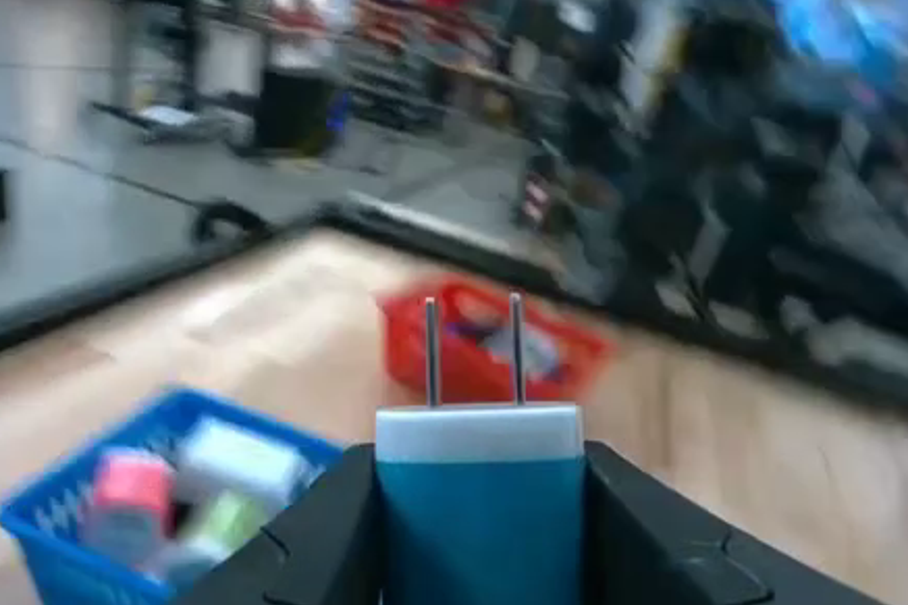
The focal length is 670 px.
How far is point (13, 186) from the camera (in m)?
2.969
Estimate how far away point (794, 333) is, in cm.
68.8
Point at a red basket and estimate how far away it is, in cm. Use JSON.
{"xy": [476, 371], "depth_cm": 46.3}
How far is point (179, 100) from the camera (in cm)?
422.4
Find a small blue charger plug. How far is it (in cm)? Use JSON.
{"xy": [481, 462], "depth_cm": 8.7}
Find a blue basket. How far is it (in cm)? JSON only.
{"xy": [92, 585], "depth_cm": 23.4}
